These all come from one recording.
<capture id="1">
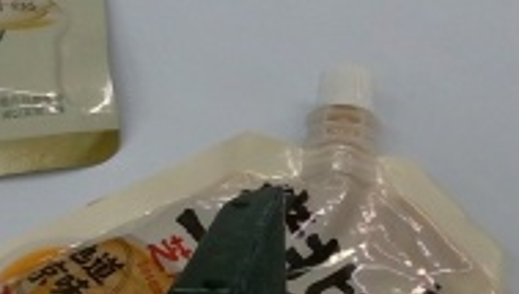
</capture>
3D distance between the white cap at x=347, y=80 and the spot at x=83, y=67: 3.2 in
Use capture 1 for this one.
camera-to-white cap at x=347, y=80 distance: 7.9 in
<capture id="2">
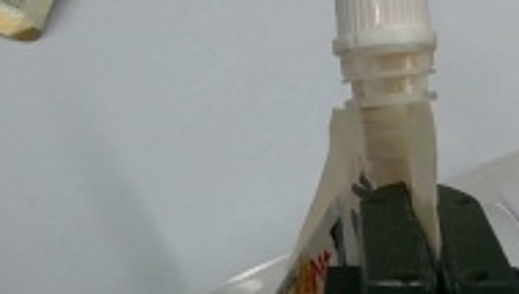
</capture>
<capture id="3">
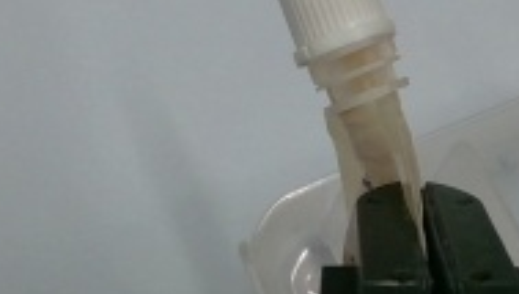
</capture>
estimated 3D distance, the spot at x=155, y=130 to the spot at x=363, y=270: 8.5 in
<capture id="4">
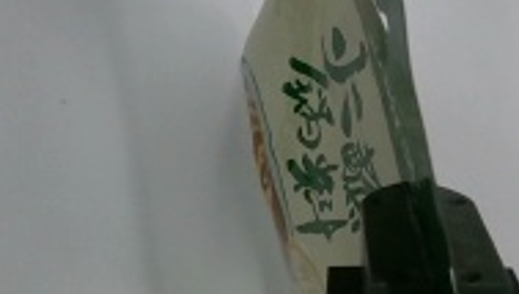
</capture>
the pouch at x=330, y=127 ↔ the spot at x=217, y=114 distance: 4.0 in
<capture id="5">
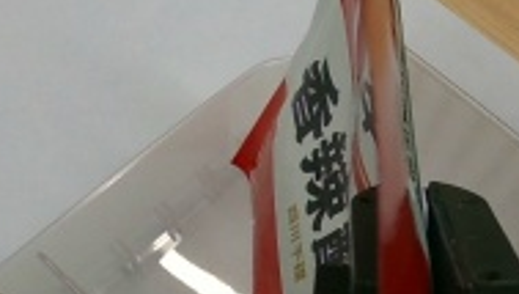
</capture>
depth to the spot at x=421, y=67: 8.8 in
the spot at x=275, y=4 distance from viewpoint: 13.7 in
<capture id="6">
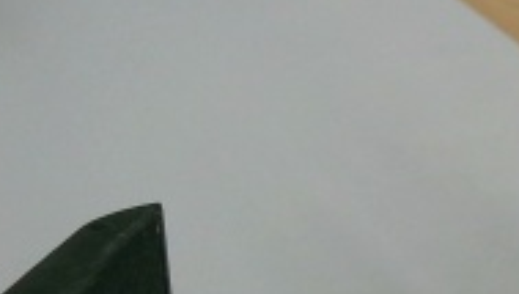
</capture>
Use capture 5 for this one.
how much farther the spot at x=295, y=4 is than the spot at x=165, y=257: 2.8 in
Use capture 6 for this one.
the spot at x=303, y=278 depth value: 11.5 in
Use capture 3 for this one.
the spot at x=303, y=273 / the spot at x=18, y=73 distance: 6.4 in
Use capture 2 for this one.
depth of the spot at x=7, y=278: 11.6 in
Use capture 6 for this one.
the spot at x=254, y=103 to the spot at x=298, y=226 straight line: 3.6 in
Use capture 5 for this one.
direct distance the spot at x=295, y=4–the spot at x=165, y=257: 6.3 in
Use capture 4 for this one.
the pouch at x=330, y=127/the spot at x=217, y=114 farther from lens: the spot at x=217, y=114
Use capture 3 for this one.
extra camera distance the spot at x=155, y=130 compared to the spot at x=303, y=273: 1.7 in
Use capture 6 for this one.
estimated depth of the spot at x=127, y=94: 14.4 in
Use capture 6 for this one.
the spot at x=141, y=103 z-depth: 14.3 in
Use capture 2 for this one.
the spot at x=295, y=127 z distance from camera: 13.6 in
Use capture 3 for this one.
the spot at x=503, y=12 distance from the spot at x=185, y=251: 8.1 in
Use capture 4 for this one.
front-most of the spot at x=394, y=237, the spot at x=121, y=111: the spot at x=394, y=237
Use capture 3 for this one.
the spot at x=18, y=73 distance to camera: 11.8 in
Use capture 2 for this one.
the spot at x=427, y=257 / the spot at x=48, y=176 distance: 10.5 in
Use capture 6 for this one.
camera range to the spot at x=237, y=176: 13.0 in
